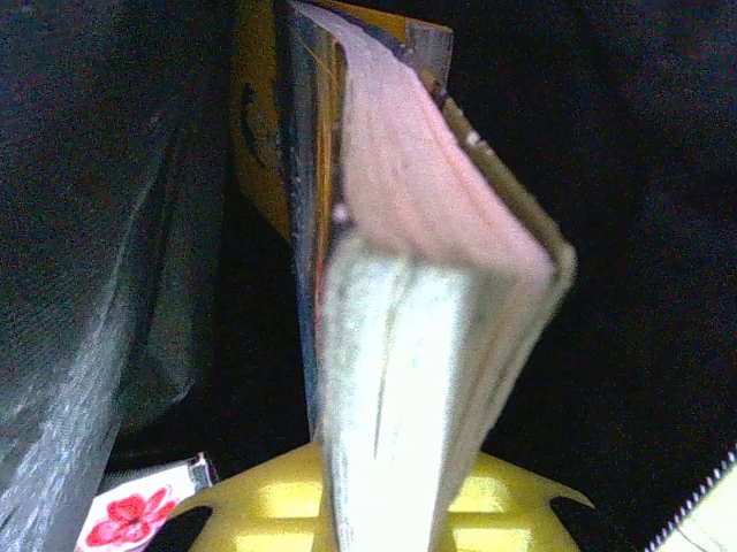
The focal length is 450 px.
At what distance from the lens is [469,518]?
0.060 m

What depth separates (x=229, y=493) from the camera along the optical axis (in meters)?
0.067

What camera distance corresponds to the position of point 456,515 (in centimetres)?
6.1

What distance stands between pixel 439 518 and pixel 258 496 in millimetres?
28

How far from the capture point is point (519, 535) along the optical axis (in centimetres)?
5.8

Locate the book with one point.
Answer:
[403, 334]

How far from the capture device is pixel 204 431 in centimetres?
21.4

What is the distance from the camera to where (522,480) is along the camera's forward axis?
0.068 m

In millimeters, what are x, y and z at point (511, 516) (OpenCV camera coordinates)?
(19, 32, 60)

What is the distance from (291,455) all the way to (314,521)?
0.020 m

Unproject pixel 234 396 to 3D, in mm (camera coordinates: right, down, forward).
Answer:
(-66, 58, 215)

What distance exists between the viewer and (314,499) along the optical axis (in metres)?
0.071

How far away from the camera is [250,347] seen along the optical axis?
0.703 ft

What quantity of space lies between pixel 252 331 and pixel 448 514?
16.7 cm
